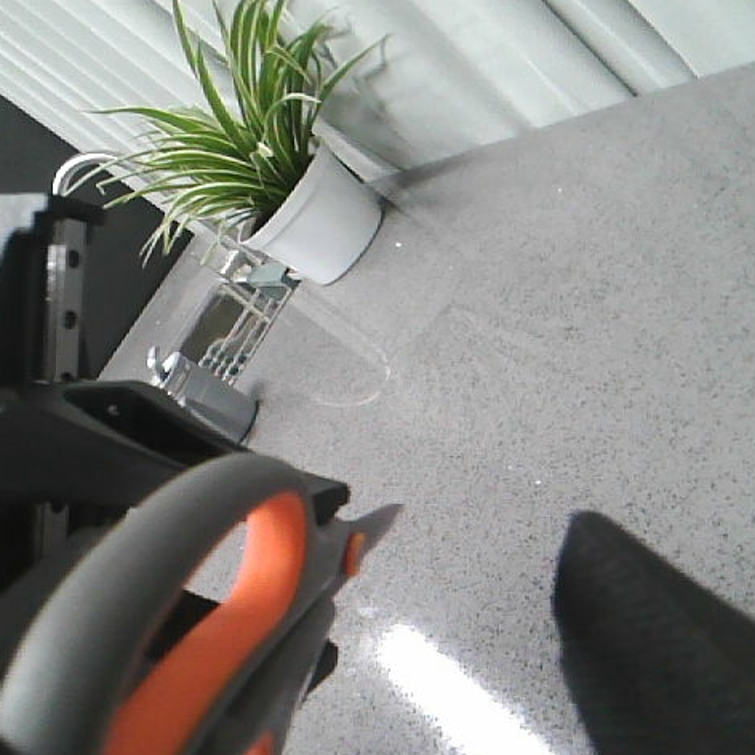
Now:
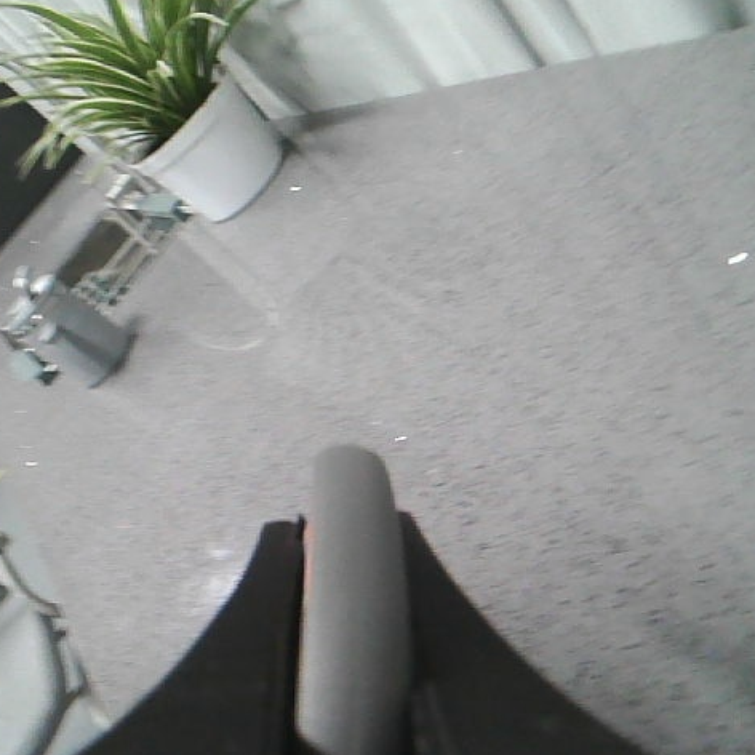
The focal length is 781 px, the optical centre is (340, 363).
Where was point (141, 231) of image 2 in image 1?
[254, 301]
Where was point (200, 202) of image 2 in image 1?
[307, 268]
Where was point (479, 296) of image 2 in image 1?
[602, 331]
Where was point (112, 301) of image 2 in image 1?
[235, 371]
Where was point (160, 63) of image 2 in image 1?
[260, 144]
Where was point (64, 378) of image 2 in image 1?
hidden
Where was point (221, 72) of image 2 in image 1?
[316, 144]
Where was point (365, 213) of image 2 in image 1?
[472, 260]
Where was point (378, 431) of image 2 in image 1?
[514, 476]
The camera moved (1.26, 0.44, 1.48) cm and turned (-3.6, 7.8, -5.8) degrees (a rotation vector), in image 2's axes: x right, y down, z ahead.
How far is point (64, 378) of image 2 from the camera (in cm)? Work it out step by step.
Match in image 1: hidden, so can't triangulate
Depth by eye ≈ 110.8 cm
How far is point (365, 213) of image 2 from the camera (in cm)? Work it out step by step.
Match in image 1: (472, 260)
Lens distortion: small
Without the rotation = (472, 260) rotated by (3.6, -7.8, 5.8) degrees = (377, 220)
Shift in x = 377 − 365 = 12 px
Pixels from centre = 377 − 340 = 37 px
Depth = (focal length × move right − pixels from centre × move ahead) ÷ shift = (781 × 1.26 − 37 × 1.48) ÷ 12 = (984.06 − 54.76) ÷ 12 = 929.3 ÷ 12 = 77.4 cm
